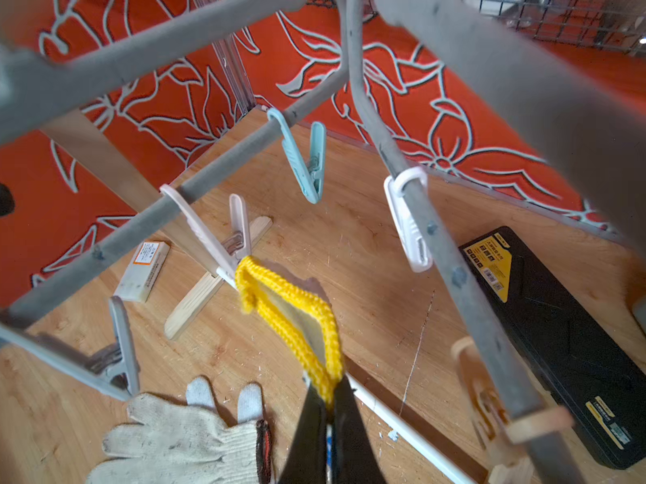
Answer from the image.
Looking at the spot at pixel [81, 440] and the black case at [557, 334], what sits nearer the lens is the black case at [557, 334].
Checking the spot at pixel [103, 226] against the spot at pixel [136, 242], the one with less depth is the spot at pixel [136, 242].
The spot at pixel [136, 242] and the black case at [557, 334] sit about 0.413 metres from each other.
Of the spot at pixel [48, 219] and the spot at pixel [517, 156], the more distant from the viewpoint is the spot at pixel [48, 219].
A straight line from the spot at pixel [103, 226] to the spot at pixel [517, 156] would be 0.768 metres long.
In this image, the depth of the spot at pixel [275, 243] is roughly 0.461 metres.
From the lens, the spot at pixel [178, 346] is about 0.399 metres away.
